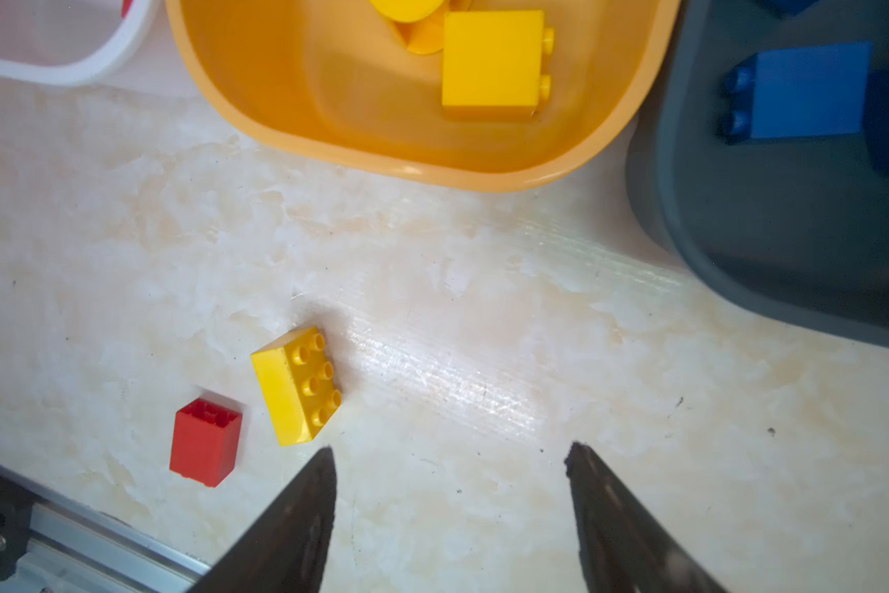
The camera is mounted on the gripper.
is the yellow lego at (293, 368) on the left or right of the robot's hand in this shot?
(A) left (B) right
A
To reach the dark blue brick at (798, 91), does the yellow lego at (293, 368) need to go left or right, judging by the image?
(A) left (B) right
B
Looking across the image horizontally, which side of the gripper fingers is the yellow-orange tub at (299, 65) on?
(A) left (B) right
A
